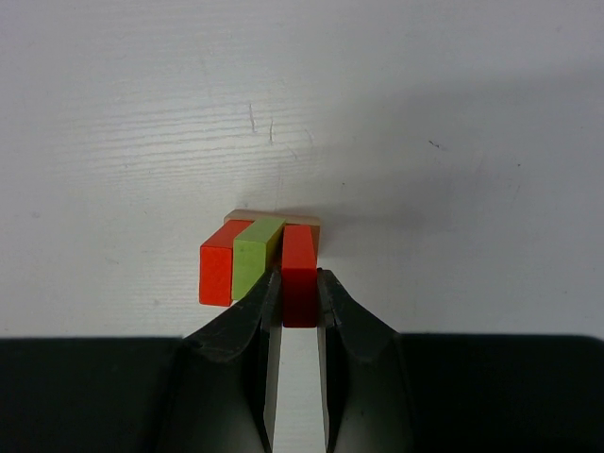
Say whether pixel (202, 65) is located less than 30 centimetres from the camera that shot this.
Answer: Yep
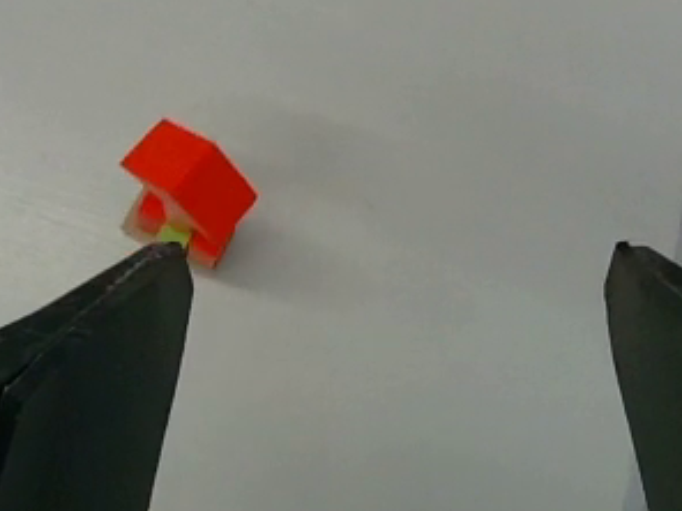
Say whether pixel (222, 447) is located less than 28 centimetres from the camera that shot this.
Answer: Nope
